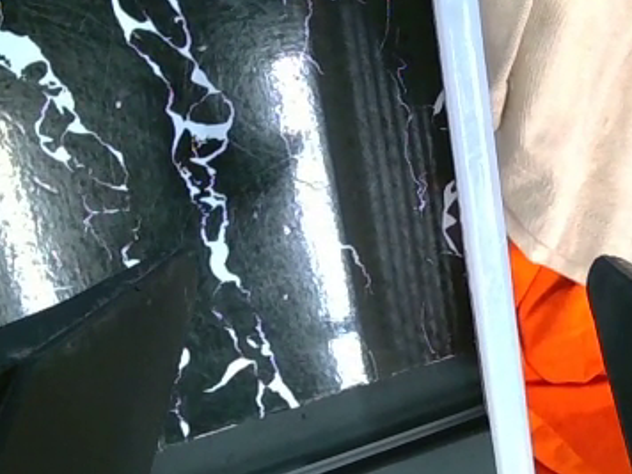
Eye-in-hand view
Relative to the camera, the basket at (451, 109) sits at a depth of 205 millimetres.
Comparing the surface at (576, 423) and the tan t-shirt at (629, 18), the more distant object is the surface at (576, 423).
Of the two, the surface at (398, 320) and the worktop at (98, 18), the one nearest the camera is the worktop at (98, 18).
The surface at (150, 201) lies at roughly 290 millimetres from the camera.
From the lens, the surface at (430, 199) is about 315 millimetres away.
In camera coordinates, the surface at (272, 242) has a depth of 304 millimetres.
